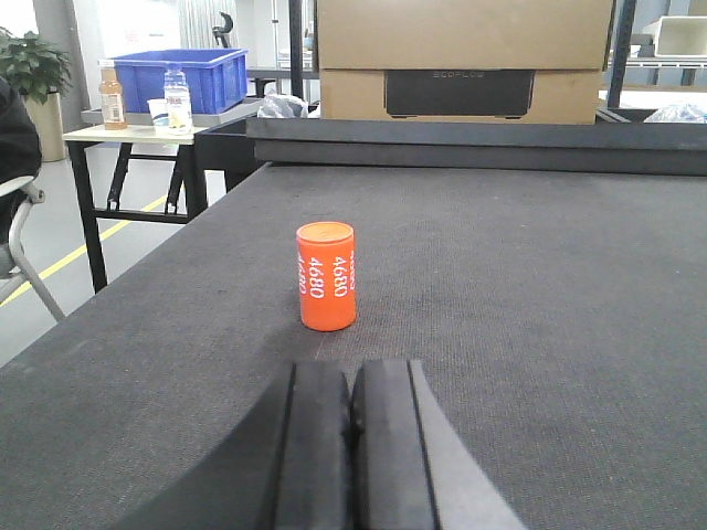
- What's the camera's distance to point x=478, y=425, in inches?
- I'd estimate 13.1 in.
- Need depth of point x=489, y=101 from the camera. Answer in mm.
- Its depth is about 922 mm.
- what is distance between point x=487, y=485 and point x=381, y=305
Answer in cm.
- The distance is about 40.1 cm.
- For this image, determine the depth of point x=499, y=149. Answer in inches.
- Maybe 36.0 in.
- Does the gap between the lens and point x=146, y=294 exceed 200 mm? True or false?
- True
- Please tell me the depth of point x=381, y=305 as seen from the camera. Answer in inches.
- Around 18.8 in.
